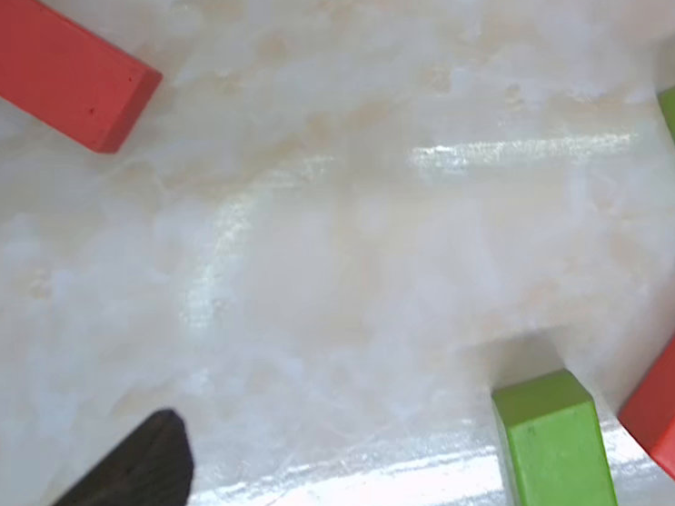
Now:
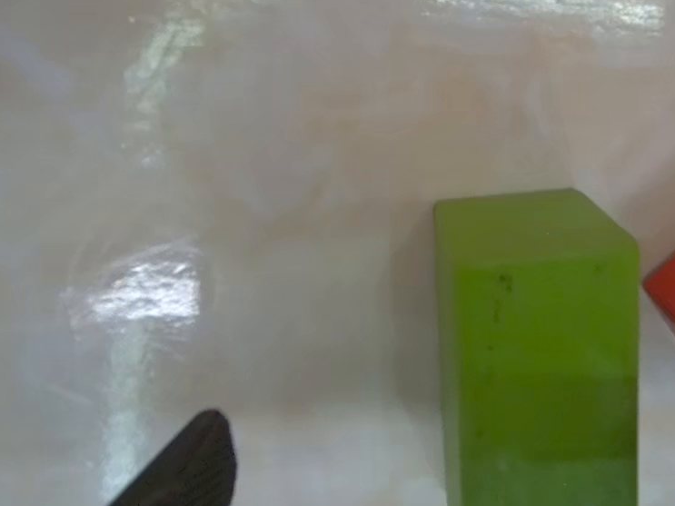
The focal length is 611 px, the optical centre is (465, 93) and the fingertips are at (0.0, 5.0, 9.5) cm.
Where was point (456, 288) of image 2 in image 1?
[509, 438]
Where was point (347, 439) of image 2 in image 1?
out of view
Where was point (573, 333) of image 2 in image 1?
[568, 451]
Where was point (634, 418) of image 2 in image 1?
[613, 493]
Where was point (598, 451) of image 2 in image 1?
out of view
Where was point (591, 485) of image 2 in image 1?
out of view
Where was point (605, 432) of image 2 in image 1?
[599, 503]
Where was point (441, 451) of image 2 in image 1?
out of view
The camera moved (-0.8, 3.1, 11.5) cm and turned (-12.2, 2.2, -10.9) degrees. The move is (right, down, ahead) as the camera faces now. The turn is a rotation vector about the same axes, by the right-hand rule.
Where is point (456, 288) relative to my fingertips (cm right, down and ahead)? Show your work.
In image 1: (509, 438)
Lens distortion: small, but non-square pixels can throw off triangulation
Estimated depth ≈ 8.7 cm
Right of the camera ≈ -0.1 cm
Down from the camera ≈ 2.6 cm
Offset = (right, down, depth) − fingertips = (-0.1, 2.6, 8.7) − (0.0, 5.0, 9.5) = (-0.1, -2.4, -0.8) cm
Between the fingers? no
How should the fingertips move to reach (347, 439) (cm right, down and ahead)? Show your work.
In image 1: out of view, so can't triangulate
Estimated depth ≈ 12.3 cm
Right of the camera ≈ -2.4 cm
Down from the camera ≈ 6.5 cm
Offset = (right, down, depth) − fingertips = (-2.4, 6.5, 12.3) − (0.0, 5.0, 9.5) = (-2.4, 1.5, 2.8) cm
Between the fingers? no
